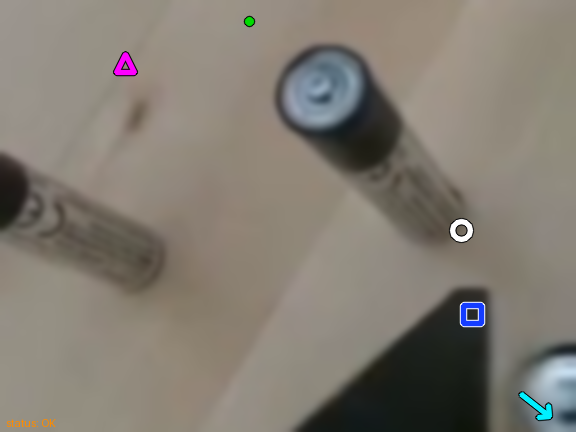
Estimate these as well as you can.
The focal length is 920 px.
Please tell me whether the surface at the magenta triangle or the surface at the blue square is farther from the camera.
Farther: the surface at the magenta triangle

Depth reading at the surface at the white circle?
Around 13.2 cm.

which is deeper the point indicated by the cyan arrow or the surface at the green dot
The surface at the green dot is further away.

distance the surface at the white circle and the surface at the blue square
About 3.7 cm, straight-line.

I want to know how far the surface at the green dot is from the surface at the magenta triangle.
Around 2.3 cm, point to point.

